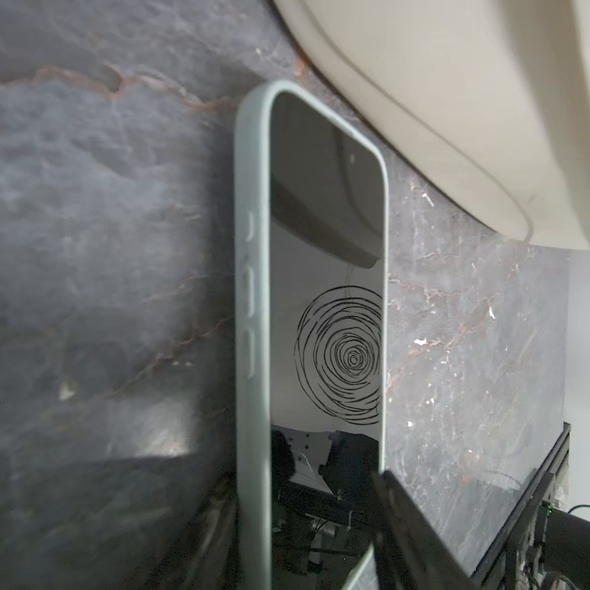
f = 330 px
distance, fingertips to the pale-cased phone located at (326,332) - 44 mm
